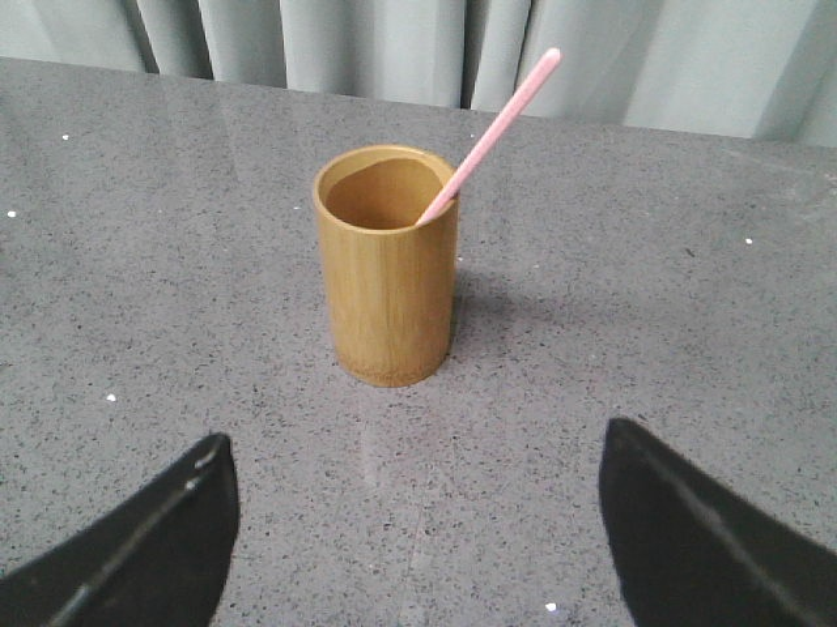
Relative to the end effector, the pink chopstick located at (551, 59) falls on the right.
The remaining forward travel before the fingers are even with the bamboo cylinder is 21.9 cm.
The pink chopstick appears at a camera distance of 27.5 cm.
